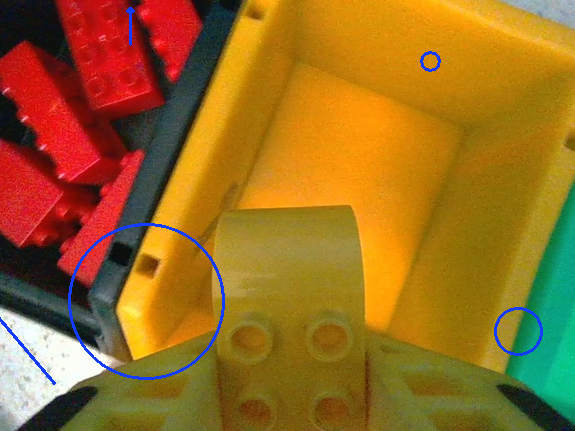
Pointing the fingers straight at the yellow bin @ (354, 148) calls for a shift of 3.3 centimetres right and 2.3 centimetres up.
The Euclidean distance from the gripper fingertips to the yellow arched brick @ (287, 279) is 3.0 centimetres.
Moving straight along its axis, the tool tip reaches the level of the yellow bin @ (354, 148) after 11.7 centimetres.
